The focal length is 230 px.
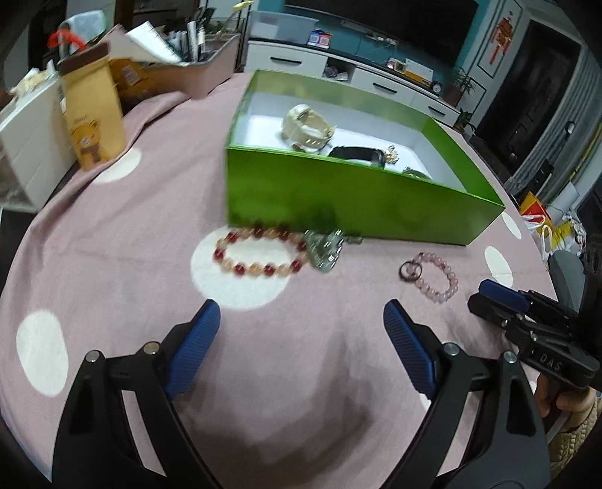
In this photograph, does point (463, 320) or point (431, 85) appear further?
point (431, 85)

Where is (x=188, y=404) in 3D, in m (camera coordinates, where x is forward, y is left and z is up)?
(0.096, 0.065, -0.096)

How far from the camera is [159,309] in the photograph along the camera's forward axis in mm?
124

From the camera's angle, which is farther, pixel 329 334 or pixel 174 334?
pixel 329 334

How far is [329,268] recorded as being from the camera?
17.2 cm

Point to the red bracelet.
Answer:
(260,254)

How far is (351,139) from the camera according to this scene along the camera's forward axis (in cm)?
30.3

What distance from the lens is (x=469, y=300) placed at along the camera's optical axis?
17.6cm

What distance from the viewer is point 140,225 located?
0.154 metres

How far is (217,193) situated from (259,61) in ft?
5.644

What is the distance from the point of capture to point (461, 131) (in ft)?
6.583

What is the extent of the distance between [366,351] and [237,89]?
0.431 meters

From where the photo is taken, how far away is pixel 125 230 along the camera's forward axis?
148 millimetres

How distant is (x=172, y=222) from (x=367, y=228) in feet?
0.524

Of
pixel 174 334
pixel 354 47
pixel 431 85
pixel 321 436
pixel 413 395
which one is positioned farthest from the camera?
pixel 431 85

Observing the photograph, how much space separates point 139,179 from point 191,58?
0.256 m

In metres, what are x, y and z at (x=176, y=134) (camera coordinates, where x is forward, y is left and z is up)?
(0.233, 0.152, 0.127)

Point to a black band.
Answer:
(356, 153)

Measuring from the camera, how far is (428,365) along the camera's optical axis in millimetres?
63
